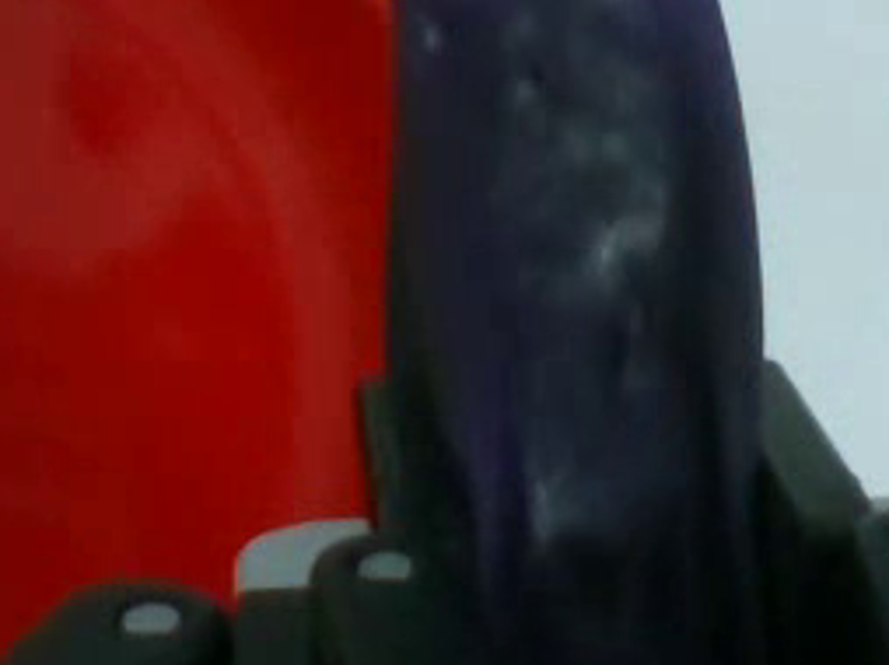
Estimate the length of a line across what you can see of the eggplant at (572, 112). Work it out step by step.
Physical size ≈ 2.6 cm
Edges: (398, 124), (737, 101)
Apparent size = sqrt((737 - 398)^2 + (124 - 101)^2) = 340 px
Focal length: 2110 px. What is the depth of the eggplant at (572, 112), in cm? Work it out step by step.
Distance = focal length * physical size / apparent size = 2110 * 2.6 / 340 = 16.1 cm
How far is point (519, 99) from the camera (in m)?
0.162
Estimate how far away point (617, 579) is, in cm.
15.7
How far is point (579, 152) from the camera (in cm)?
16.0
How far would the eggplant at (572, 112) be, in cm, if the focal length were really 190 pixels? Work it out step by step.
Distance = focal length * physical size / apparent size = 190 * 2.6 / 340 = 1.5 cm
